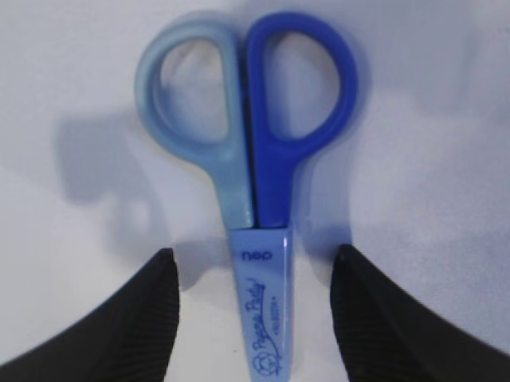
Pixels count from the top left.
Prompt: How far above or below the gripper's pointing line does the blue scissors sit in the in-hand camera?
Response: In the end effector frame, the vertical misalignment between the approach axis and the blue scissors is 0.032m up.

